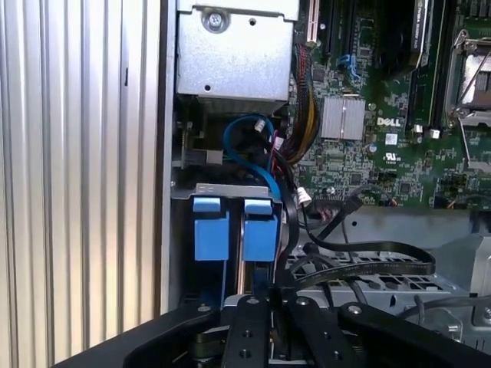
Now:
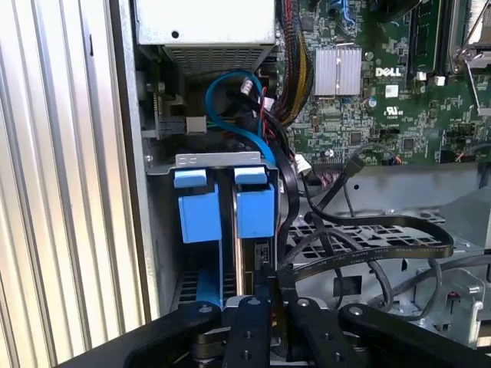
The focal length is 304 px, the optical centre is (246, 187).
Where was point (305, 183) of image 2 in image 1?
[305, 215]
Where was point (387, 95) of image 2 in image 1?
[387, 142]
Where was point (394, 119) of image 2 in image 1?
[392, 165]
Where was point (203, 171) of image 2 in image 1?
[218, 199]
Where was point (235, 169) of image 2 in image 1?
[246, 200]
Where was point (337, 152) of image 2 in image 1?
[338, 190]
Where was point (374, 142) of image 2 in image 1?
[372, 183]
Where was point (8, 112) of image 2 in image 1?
[46, 128]
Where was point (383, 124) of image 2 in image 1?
[381, 168]
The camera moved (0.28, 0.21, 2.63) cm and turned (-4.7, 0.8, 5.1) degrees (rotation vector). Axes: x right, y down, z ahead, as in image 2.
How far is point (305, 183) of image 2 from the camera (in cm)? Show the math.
In image 1: (305, 215)
Lens distortion: small
Without the rotation = (305, 215) rotated by (4.7, -0.8, -5.1) degrees = (302, 185)
Shift in x = 302 - 305 = -3 px, too small to triangulate
Estimated depth ≈ 30.4 cm
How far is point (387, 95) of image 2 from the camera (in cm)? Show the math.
In image 1: (387, 142)
Lens distortion: small
Without the rotation = (387, 142) rotated by (4.7, -0.8, -5.1) degrees = (379, 104)
Shift in y = 104 - 95 = 9 px, too small to triangulate
Estimated depth ≈ 29.5 cm
